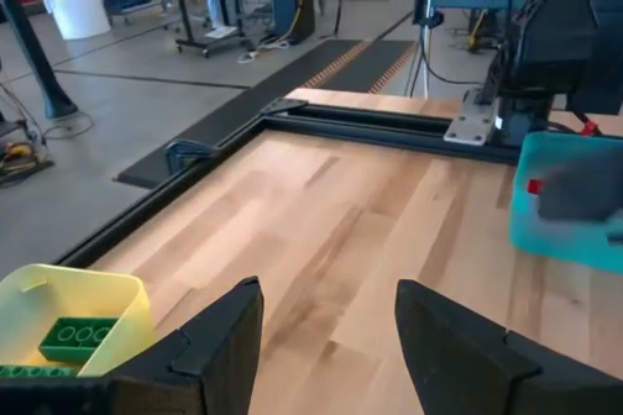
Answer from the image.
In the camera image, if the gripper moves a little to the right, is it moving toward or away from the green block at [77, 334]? Away from
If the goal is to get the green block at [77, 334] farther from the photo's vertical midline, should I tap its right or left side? Right
